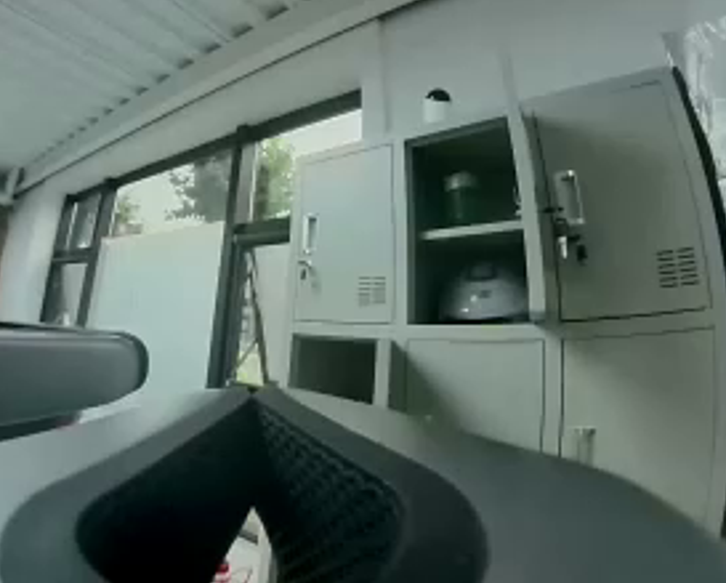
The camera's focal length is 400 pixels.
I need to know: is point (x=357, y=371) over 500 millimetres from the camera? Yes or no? yes
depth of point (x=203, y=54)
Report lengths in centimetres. 191.8 centimetres
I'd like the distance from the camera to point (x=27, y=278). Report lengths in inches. 125.2 inches
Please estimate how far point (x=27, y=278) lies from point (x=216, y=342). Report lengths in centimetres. 280.7 centimetres
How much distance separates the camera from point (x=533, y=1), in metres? 1.236 metres
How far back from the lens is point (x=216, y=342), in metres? 2.053 metres
